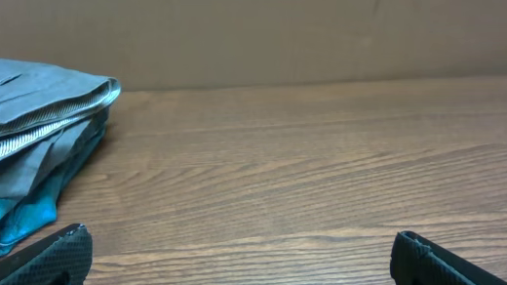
The TCP must translate sideways to align with the grey fabric at (5, 101), by twenty-two centimetres to the left.
The grey fabric at (5, 101) sits twenty-nine centimetres from the camera.
